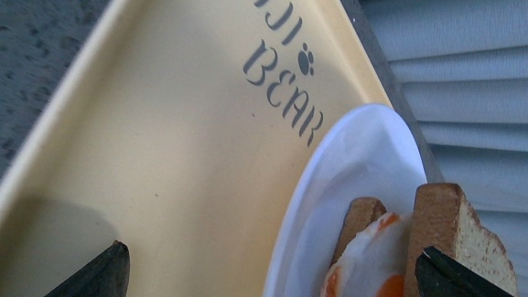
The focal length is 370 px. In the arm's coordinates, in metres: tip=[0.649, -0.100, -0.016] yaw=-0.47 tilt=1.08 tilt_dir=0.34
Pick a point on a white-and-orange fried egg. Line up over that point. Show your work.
White-and-orange fried egg: pixel (361, 292)
Where the gripper would land: (177, 252)
Error right in the picture: about 0.080 m
Error up in the picture: about -0.018 m
Picture right, in the arm's axes = (cos(yaw), sin(yaw)) = (cos(-0.47), sin(-0.47)) = (0.892, -0.453)
Picture up, in the arm's axes = (-sin(yaw), cos(yaw)) = (0.453, 0.892)
Move = error right * picture right + error up * picture up = 0.080 * (0.892, -0.453) + (-0.018) * (0.453, 0.892) = (0.063, -0.052) m
Target = tip + move = (0.649, -0.100) + (0.063, -0.052) = (0.712, -0.152) m
Distance to move = sqrt(0.063^2 + (-0.052)^2) = 0.082 m
Lined up already (within 0.02 m)? 0.082 >= 0.02, so no
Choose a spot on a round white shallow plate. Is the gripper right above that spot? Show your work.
Round white shallow plate: pixel (368, 156)
Where the gripper would land: (177, 252)
Error right in the picture: about 0.098 m
Error up in the picture: about 0.048 m
Picture right, in the arm's axes = (cos(yaw), sin(yaw)) = (cos(-0.47), sin(-0.47)) = (0.892, -0.453)
Picture up, in the arm's axes = (-sin(yaw), cos(yaw)) = (0.453, 0.892)
Move = error right * picture right + error up * picture up = 0.098 * (0.892, -0.453) + 0.048 * (0.453, 0.892) = (0.109, -0.002) m
Target = tip + move = (0.649, -0.100) + (0.109, -0.002) = (0.758, -0.102) m
Distance to move = sqrt(0.109^2 + (-0.002)^2) = 0.109 m
Lined up (within 0.02 m)? 0.109 >= 0.02, so no
